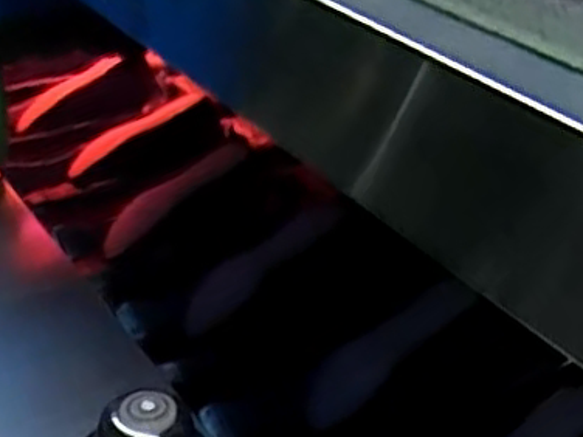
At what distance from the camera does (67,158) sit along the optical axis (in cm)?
117.3

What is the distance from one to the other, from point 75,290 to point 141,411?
490mm

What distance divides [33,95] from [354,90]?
0.858 m

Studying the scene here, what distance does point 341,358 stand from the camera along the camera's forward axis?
86.3 cm

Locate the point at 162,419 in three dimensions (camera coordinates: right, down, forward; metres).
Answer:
(-0.067, 0.105, 0.473)

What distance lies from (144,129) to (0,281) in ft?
1.118

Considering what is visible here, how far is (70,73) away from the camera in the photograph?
50.41 inches

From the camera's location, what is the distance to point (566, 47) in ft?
1.416

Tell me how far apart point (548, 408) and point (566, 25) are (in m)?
0.400

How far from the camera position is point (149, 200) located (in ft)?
3.477

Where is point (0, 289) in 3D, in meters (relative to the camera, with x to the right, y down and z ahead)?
(-0.284, 0.070, 0.904)

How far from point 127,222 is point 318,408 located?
13.69 inches

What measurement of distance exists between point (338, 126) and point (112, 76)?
0.841 metres

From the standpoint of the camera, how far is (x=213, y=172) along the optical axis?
106.2cm

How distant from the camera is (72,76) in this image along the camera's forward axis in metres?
1.282

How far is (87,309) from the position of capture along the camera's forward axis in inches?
35.98

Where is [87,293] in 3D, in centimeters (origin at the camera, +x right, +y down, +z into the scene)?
(-20.7, 7.7, 93.5)

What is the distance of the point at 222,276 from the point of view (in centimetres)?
95.8
